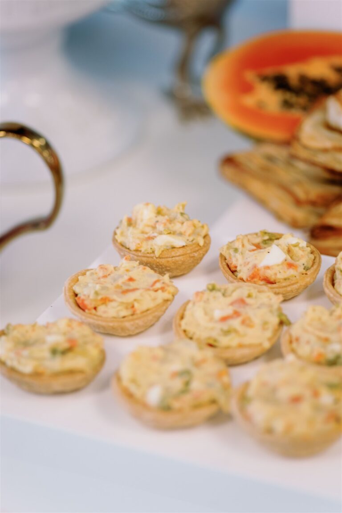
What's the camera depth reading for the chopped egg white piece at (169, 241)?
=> 51.8 cm.
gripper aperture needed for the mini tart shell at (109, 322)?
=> 4.1 cm.
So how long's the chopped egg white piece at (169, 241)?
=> 1.5 cm.
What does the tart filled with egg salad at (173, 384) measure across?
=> 4.7 cm.
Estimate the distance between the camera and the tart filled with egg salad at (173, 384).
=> 42.5 cm.
